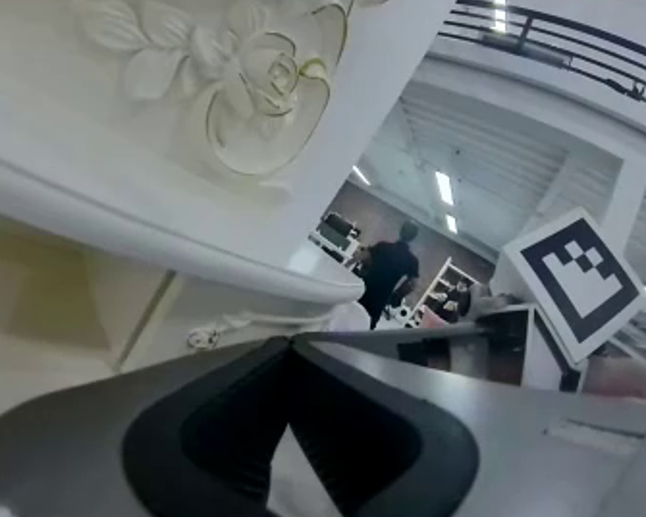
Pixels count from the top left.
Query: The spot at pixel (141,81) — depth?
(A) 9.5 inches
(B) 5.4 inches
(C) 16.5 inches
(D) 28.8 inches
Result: B
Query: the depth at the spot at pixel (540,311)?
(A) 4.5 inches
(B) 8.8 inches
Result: A
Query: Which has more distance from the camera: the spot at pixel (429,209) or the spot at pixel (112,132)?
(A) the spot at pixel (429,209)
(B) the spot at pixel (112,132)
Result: A
